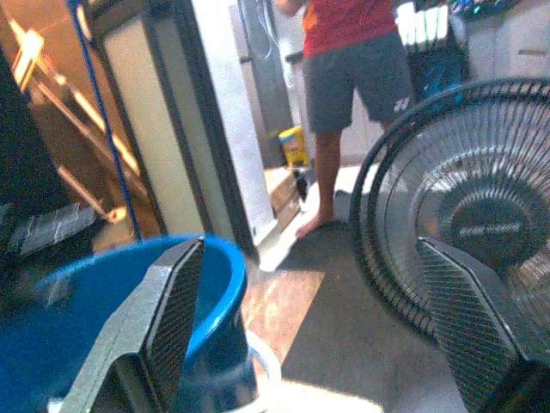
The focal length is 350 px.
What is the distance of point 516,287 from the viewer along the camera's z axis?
38.2 centimetres

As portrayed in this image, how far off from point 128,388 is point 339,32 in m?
1.264

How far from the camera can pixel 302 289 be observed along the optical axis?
1.120 metres

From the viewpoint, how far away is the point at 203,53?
1.097 metres

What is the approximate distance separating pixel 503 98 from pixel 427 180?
0.112 metres

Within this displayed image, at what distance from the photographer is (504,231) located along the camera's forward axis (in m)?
0.372

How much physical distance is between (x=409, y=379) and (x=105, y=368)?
83.7cm

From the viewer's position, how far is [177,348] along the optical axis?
3.30 inches

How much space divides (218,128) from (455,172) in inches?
34.74

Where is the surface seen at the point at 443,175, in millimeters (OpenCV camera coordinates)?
(194, -30, 404)

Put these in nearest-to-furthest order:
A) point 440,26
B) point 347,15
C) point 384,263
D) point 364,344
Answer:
1. point 384,263
2. point 364,344
3. point 347,15
4. point 440,26

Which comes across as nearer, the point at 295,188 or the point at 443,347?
the point at 443,347

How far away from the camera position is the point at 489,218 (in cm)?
37.7

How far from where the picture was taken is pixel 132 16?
100.1 cm

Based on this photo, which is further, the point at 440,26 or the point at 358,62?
the point at 440,26

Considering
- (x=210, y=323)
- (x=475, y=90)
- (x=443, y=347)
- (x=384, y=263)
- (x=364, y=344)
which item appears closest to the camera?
(x=443, y=347)

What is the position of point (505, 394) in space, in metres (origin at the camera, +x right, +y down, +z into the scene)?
(0.046, 0.039, 0.069)

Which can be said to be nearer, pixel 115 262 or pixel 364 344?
pixel 115 262

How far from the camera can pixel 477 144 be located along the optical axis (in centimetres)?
38.4

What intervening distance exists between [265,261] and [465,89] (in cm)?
103.9

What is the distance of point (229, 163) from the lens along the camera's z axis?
1.194 meters

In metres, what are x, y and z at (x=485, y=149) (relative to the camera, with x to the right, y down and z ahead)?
(0.229, -0.056, 0.380)

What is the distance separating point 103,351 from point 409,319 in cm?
43.8
